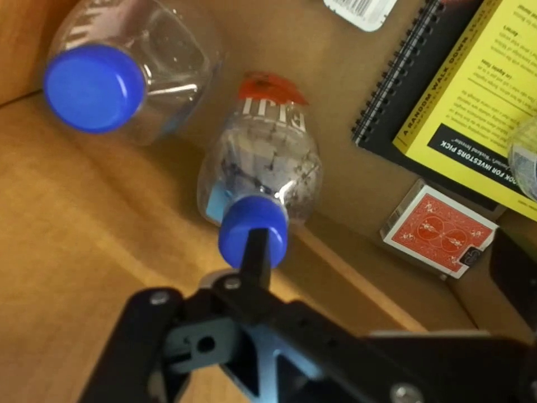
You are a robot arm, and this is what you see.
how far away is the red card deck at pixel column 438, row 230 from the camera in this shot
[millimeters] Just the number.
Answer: 373
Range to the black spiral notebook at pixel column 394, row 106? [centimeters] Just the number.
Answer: 32.9
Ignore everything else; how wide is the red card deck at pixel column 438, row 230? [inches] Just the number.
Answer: 2.6
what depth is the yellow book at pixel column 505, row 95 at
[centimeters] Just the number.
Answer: 29.9
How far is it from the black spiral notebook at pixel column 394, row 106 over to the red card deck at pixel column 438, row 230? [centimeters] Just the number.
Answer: 12.2
